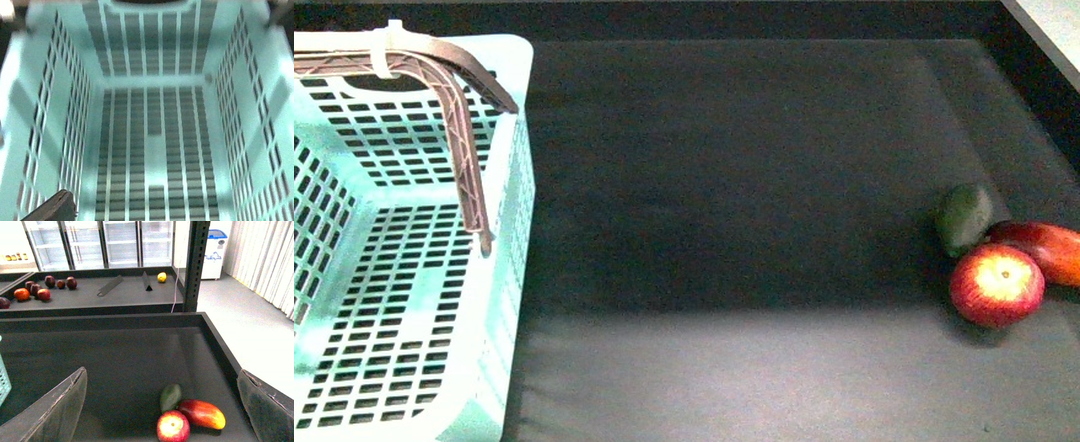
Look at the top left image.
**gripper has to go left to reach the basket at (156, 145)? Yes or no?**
yes

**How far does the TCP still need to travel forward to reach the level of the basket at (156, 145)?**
33 cm

